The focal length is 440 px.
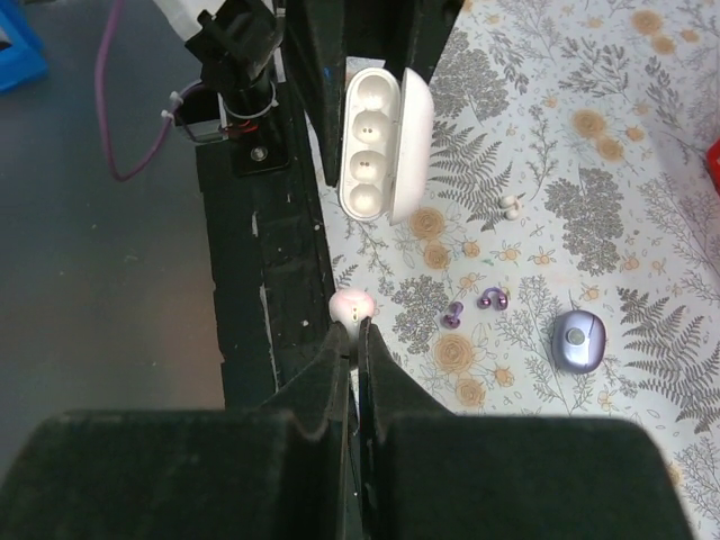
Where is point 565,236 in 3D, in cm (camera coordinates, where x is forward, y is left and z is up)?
(48.8, -22.7, 4.2)

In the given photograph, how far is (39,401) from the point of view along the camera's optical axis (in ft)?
1.51

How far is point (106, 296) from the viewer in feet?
1.61

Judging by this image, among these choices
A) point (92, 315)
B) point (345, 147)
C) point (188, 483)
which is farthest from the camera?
point (92, 315)

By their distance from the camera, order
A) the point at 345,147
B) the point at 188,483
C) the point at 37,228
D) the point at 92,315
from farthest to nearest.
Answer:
the point at 37,228 > the point at 92,315 > the point at 345,147 > the point at 188,483

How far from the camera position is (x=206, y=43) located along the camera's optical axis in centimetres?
41.9

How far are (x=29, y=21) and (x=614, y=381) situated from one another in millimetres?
871

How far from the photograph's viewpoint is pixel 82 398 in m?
0.46

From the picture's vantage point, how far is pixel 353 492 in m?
0.09

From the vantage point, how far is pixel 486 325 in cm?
46.3

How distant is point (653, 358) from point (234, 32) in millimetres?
526

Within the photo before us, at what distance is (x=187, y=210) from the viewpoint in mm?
517

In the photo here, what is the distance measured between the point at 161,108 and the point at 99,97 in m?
0.08

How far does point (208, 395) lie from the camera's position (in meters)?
0.46

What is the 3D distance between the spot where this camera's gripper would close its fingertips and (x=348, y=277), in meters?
0.34

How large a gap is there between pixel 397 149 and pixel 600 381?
0.38 metres

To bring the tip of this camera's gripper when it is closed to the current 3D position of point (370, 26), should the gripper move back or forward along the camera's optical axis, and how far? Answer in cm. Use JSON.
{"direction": "forward", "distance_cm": 7.1}

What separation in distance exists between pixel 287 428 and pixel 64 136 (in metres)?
0.66

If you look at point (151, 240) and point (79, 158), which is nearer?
point (151, 240)

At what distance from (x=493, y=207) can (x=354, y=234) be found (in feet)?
0.53

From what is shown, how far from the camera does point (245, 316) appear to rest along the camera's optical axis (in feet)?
1.56

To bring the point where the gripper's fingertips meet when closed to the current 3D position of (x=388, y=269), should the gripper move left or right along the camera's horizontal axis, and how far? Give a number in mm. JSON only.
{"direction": "right", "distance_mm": 32}

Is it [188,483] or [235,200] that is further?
[235,200]

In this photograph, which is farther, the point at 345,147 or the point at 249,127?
the point at 249,127

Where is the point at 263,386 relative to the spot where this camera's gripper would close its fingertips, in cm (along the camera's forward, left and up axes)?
(30.6, 9.8, -9.6)

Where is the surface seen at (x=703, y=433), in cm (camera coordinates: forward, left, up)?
(42.4, -33.3, -15.4)

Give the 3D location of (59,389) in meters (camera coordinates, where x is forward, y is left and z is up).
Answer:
(0.463, 0.319, -0.122)
